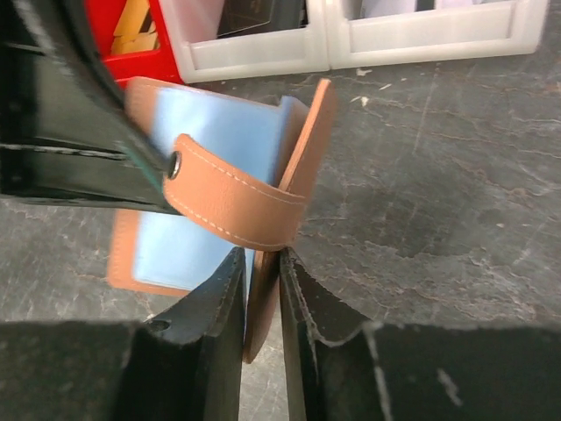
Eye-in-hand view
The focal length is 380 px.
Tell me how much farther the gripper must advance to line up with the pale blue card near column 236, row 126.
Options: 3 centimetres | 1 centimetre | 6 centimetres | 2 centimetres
6 centimetres
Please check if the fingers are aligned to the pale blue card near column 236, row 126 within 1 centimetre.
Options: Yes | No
No
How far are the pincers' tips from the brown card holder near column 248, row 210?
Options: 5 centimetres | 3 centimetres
3 centimetres
